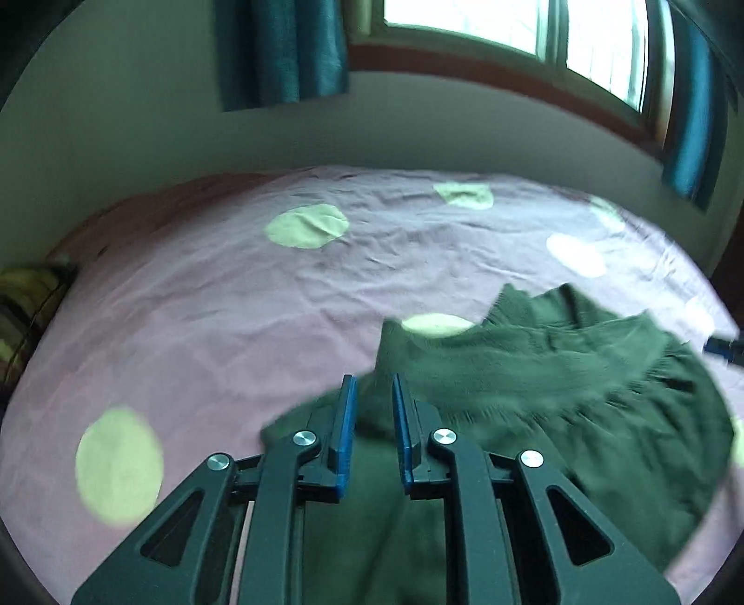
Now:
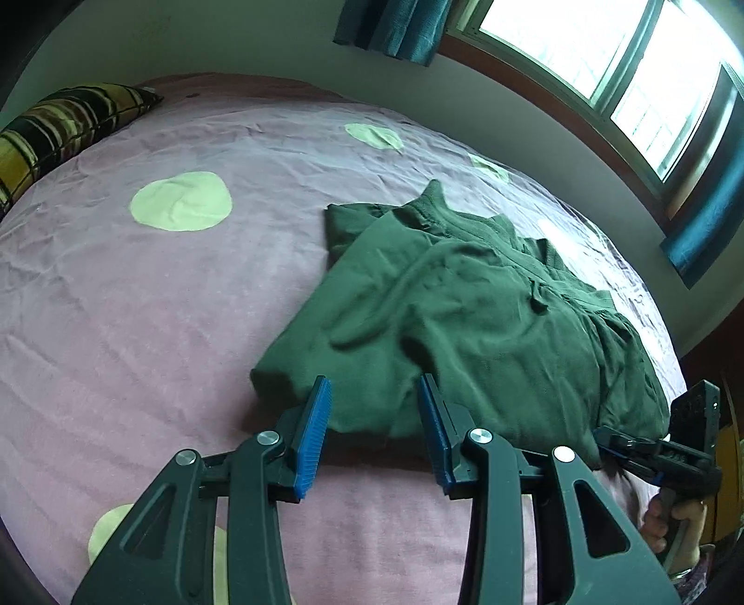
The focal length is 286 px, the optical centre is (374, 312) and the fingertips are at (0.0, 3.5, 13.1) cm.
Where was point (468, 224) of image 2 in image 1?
[464, 368]
